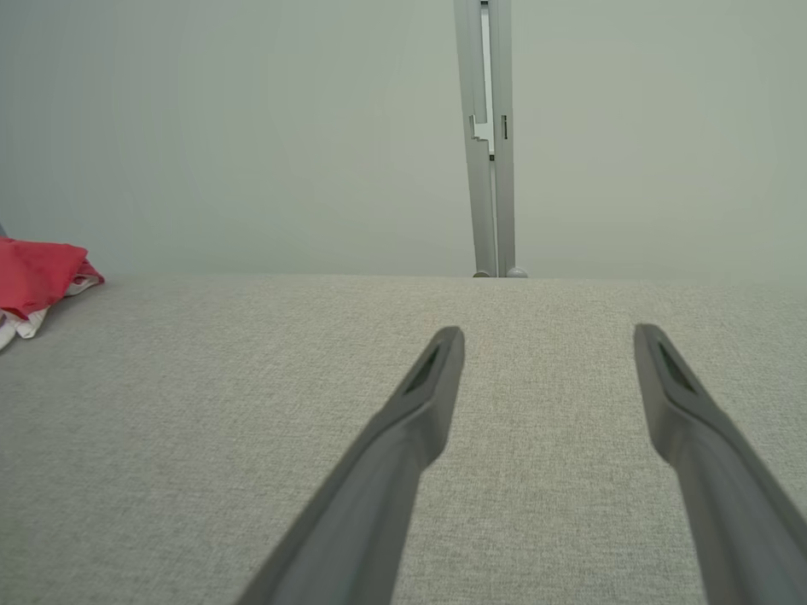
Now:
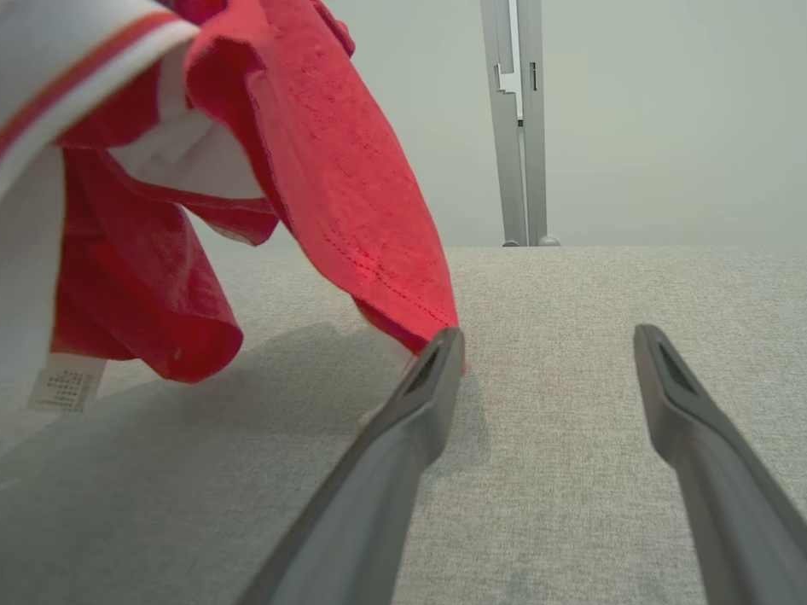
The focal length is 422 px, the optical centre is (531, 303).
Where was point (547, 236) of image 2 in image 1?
[515, 268]
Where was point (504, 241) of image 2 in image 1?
[475, 272]
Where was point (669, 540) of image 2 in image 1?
[586, 507]
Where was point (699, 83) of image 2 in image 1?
[648, 139]
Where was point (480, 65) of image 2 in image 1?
[456, 115]
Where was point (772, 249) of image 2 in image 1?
[702, 285]
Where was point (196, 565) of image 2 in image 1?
[204, 530]
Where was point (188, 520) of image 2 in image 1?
[196, 496]
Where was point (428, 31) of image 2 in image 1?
[411, 84]
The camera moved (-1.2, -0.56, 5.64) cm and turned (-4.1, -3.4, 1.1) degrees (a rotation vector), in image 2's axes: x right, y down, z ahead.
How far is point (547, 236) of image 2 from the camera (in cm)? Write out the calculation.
Same point in image 1: (515, 268)
Lens distortion: small
Corrected for the turn = (515, 268) rotated by (4.1, 3.4, -1.1) degrees = (539, 237)
Shift in x = 539 - 547 = -8 px, too small to triangulate
Depth ≈ 73.0 cm
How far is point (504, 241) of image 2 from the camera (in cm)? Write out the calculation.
Same point in image 1: (475, 272)
Lens distortion: small
Corrected for the turn = (475, 272) rotated by (4.1, 3.4, -1.1) degrees = (499, 243)
Shift in x = 499 - 504 = -5 px, too small to triangulate
Depth ≈ 73.6 cm
